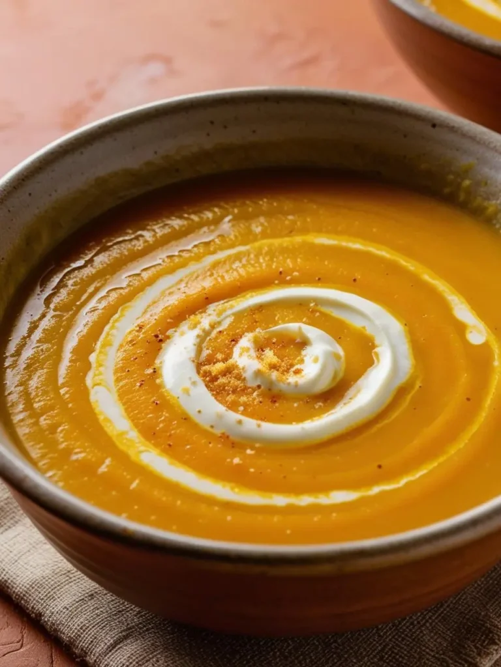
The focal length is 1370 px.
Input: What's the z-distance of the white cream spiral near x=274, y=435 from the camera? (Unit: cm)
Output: About 36.4 centimeters.
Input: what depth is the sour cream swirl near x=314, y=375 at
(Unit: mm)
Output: About 378 millimeters.
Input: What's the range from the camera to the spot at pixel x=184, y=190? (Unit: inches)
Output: About 18.3 inches.
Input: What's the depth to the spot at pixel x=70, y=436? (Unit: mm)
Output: About 370 millimeters.
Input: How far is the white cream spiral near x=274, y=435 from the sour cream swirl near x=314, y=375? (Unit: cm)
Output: About 2.3 centimeters.
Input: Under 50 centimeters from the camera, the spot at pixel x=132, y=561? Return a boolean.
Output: True
